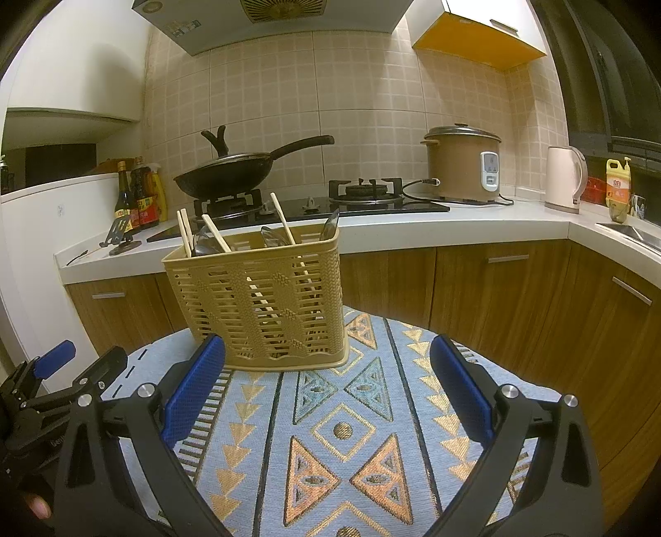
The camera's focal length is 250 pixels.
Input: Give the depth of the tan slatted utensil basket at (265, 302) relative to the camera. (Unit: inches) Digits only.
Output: 9.3
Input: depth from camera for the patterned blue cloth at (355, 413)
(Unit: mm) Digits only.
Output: 208
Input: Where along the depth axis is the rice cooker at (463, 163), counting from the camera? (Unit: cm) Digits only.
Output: 63.9
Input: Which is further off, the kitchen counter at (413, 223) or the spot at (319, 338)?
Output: kitchen counter at (413, 223)
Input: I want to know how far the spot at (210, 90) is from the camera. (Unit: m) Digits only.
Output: 0.785
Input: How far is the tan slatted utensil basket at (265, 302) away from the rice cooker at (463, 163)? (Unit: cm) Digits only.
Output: 70.4
